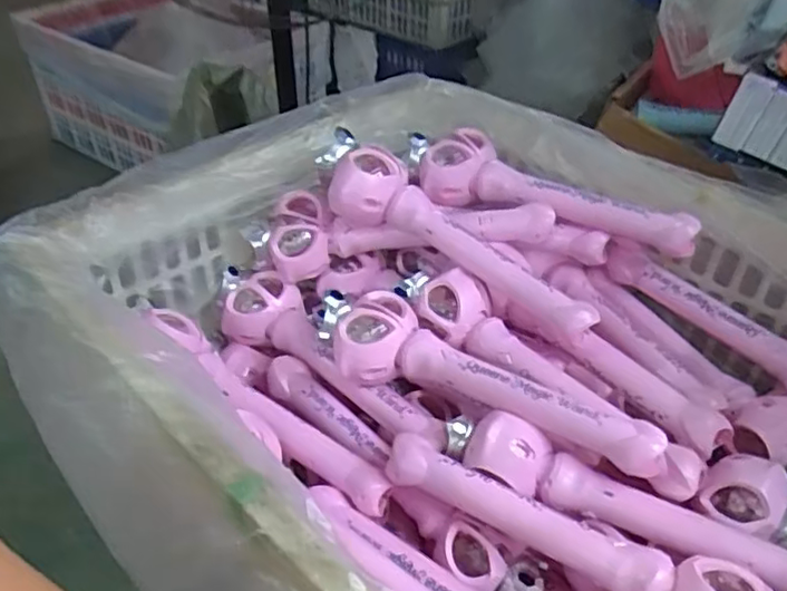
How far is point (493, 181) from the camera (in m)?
0.804
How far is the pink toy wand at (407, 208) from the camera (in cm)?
76.5
